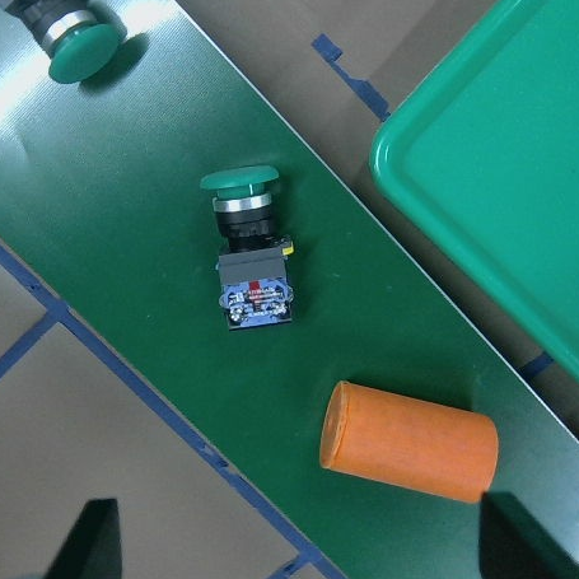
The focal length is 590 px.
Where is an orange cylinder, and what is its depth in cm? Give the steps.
Location: (392, 438)
Edges: (325, 422), (495, 463)
Apparent span = √((495 - 325)² + (463 - 422)²) = 175 px
Actual span ≈ 8.8 cm
Depth = focal length · actual span / apparent span = 590 · 8.8 / 175 = 29.7 cm
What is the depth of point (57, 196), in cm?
30.7
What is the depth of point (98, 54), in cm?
28.4
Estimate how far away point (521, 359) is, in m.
0.387
